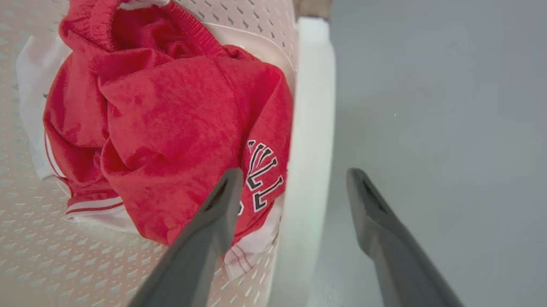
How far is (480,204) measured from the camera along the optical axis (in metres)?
0.186

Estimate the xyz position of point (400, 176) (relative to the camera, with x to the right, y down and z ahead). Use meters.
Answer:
(0.098, 0.018, 0.197)

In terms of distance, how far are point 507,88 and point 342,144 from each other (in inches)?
4.78

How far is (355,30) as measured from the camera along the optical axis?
193 mm

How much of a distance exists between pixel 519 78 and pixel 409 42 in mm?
81

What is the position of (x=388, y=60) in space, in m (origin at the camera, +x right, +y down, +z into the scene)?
(0.084, -0.068, 0.190)

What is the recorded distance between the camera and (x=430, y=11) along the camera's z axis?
7.07 inches

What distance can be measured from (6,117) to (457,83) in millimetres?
372

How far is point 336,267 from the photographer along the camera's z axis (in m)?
0.218

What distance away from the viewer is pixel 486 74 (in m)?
0.176

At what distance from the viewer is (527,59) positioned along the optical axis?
0.553 ft

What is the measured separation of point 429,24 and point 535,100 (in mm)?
92

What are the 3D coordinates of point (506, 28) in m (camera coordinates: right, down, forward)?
(0.160, -0.087, 0.169)

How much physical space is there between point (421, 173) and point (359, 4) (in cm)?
13.4

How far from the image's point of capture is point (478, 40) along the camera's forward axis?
17.5cm

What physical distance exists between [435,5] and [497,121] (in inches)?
3.67

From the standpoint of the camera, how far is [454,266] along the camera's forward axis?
0.196 meters

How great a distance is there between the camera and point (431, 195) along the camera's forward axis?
0.635 ft
